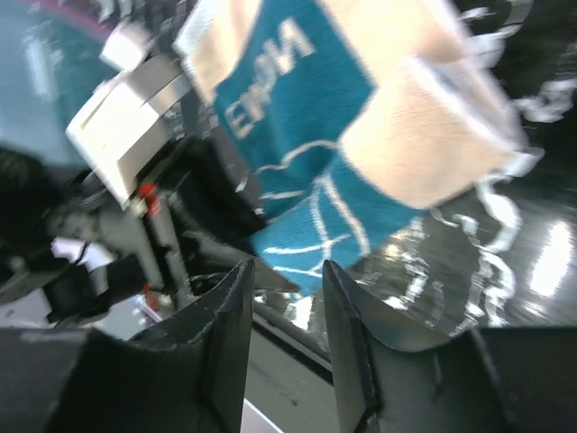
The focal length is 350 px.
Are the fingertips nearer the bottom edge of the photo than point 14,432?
no
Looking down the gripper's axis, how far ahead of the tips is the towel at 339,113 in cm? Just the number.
14.1
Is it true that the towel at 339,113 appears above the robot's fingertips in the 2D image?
yes
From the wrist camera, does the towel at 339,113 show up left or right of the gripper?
right
